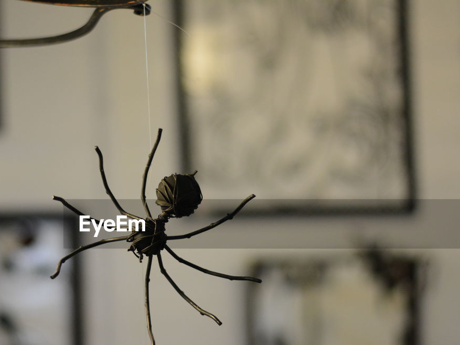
### How far does the camera sit from the metallic spider ornament located at (154,234)?
42.7 cm.

### Determine whether the metallic spider ornament located at (154,234) is narrower than 7.4 cm. Answer yes or no.
No.

